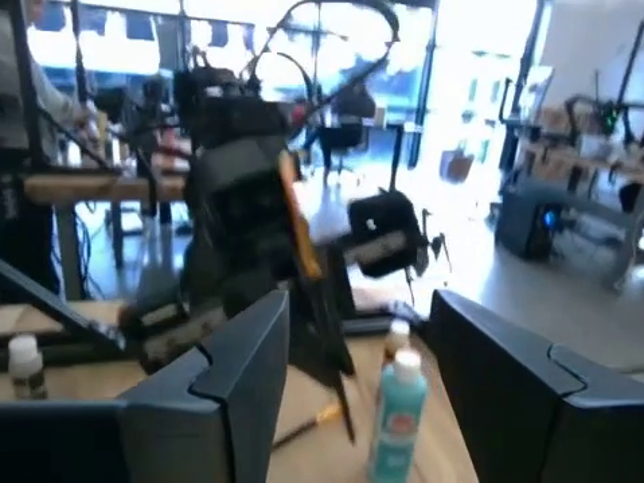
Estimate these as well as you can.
Measured against the claw, the teal bottle at (399, 401) lies right.
For alignment with the brush at (304, 254), the direction of travel is left.
The teal bottle at (399, 401) appears at a camera distance of 44.4 cm.
